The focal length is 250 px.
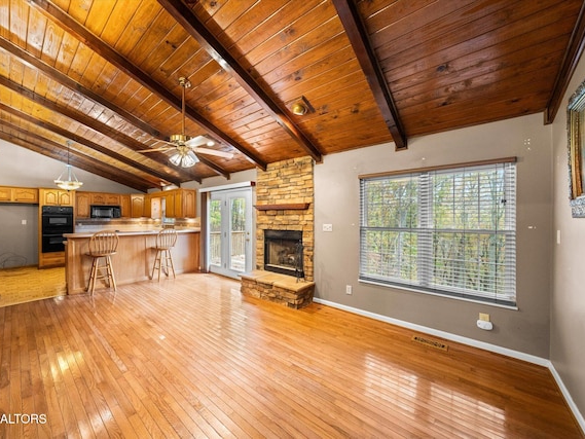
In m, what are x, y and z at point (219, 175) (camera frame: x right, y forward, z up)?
(-1.73, 5.73, 1.04)

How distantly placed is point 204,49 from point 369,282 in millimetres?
3365

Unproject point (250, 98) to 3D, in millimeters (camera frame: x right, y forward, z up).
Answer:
(-529, 3033, 1499)

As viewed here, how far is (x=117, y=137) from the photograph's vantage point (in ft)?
15.2

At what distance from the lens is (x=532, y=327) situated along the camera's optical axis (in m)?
2.47

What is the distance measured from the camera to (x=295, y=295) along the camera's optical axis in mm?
3700

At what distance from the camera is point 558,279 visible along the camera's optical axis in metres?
2.21

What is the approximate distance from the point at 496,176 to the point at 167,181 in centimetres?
702

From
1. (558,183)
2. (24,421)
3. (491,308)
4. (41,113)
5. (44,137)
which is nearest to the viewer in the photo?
(24,421)

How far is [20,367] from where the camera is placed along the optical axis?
212 cm

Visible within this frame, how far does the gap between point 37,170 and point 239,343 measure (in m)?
8.17

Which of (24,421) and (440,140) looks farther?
(440,140)

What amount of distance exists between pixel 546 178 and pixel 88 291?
648cm

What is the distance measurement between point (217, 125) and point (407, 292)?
3566 mm

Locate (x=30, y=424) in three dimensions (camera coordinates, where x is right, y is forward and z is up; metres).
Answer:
(-1.73, 1.56, -1.35)

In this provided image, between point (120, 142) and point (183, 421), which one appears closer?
point (183, 421)

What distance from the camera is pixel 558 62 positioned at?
202 centimetres

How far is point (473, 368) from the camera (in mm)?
2347

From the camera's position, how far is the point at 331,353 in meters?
2.54

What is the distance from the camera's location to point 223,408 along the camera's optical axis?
1768 millimetres

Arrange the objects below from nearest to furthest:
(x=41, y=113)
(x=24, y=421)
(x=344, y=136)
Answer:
1. (x=24, y=421)
2. (x=344, y=136)
3. (x=41, y=113)

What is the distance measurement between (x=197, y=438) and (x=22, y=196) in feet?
27.0

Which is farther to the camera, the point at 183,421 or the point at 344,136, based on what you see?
the point at 344,136
